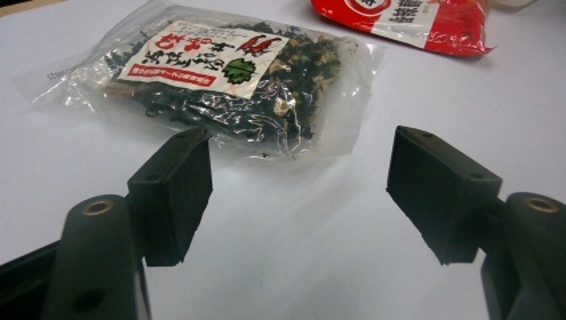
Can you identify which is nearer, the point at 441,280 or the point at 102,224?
the point at 102,224

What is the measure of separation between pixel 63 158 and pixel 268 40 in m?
0.19

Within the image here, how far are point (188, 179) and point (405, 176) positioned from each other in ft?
0.23

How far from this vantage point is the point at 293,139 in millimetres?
198

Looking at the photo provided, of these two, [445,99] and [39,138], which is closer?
[39,138]

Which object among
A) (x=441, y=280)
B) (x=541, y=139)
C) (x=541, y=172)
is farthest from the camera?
(x=541, y=139)

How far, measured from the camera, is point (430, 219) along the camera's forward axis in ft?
0.29

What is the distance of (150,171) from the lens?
0.256 feet

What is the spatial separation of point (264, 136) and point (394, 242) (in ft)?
0.35

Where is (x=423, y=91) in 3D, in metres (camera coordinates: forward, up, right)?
(0.264, 0.063, 0.129)

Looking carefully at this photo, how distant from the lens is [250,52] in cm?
24.5

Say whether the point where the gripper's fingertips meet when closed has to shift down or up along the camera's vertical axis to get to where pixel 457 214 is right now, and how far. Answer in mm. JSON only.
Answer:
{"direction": "down", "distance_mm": 19}

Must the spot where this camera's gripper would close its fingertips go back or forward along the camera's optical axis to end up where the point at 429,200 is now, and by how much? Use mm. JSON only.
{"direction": "back", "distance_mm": 20}

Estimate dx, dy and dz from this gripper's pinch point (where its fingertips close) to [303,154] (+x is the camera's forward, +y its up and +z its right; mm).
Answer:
(85, 0, 9)

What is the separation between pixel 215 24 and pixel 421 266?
275 mm

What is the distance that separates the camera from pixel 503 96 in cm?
26.3

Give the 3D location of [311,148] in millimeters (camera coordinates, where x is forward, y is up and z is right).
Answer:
(196, 8, 19)

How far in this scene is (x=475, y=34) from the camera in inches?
11.57

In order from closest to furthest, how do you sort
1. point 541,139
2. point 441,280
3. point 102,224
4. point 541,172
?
1. point 102,224
2. point 441,280
3. point 541,172
4. point 541,139

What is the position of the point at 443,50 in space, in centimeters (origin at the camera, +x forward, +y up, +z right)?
(29.6, 11.4, 16.6)

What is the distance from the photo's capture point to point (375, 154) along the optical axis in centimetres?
21.6

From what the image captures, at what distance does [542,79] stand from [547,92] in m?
0.02

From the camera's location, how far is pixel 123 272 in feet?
0.18

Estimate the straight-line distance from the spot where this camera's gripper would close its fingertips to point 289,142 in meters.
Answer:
0.09

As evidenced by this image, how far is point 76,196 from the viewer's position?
185mm

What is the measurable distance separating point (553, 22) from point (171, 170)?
0.48m
